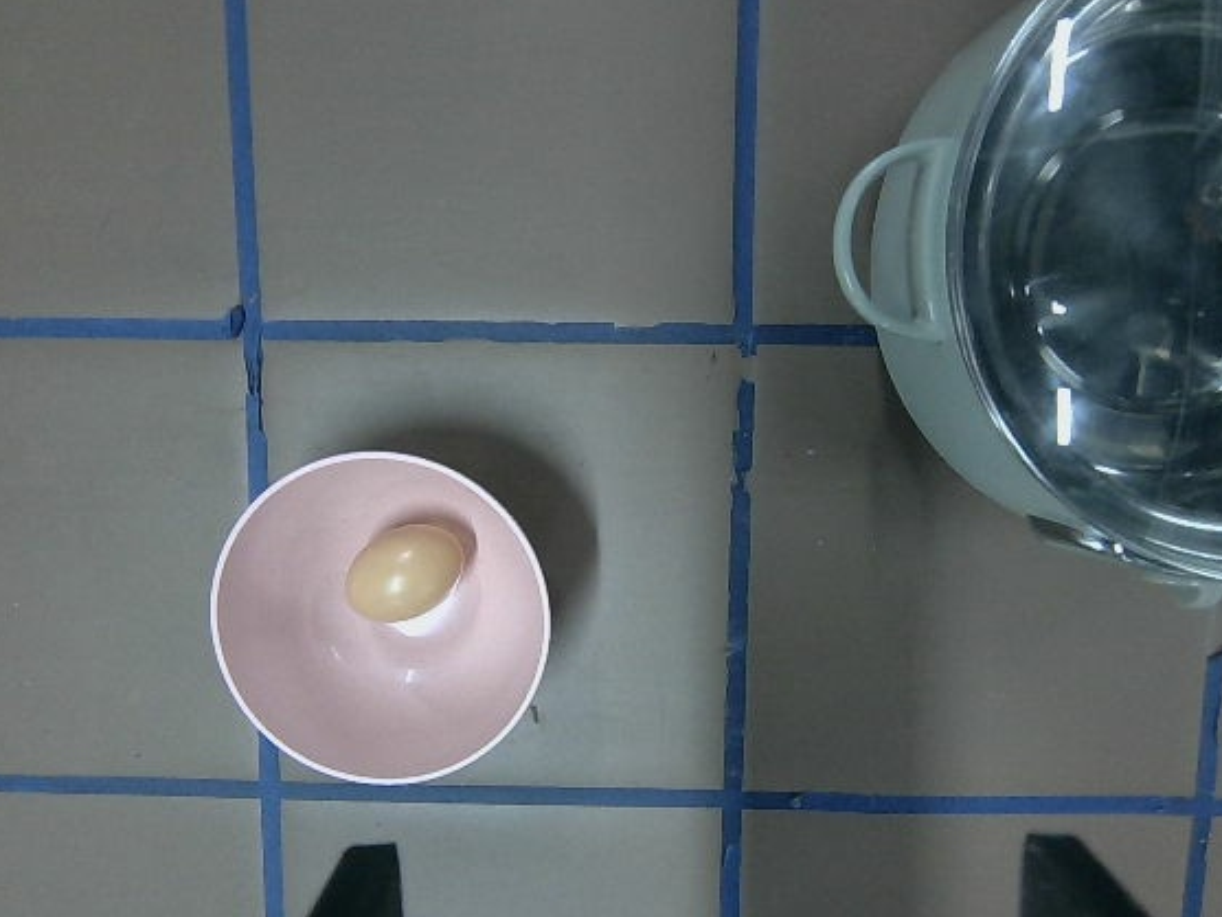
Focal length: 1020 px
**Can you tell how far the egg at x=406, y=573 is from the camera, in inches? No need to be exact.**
The depth is 19 in.

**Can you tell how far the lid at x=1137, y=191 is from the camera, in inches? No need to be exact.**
The depth is 17 in.

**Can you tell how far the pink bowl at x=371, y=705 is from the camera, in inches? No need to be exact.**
The depth is 19 in.

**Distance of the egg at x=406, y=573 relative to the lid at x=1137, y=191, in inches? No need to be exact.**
Looks like 14 in.

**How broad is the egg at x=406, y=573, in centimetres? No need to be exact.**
I'd put it at 5 cm.

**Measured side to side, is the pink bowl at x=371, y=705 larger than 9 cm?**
yes

